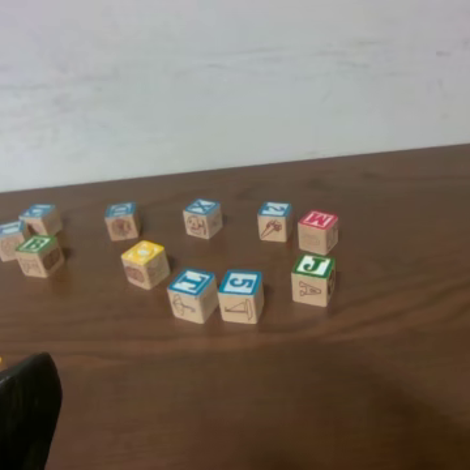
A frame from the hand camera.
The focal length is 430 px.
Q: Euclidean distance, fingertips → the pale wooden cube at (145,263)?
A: Around 300 mm.
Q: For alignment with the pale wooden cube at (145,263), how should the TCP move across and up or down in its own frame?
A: Left 107 mm and down 109 mm.
